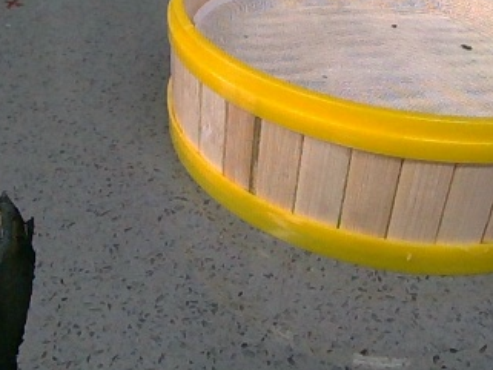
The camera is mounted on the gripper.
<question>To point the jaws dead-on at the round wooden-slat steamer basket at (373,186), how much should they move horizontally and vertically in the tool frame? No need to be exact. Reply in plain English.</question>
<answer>In the tool frame, pointing the fingers straight at the round wooden-slat steamer basket at (373,186) calls for a shift of 4 cm right and 6 cm down.</answer>
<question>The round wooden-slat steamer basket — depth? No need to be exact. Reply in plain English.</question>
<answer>The camera is 22 cm from the round wooden-slat steamer basket.</answer>
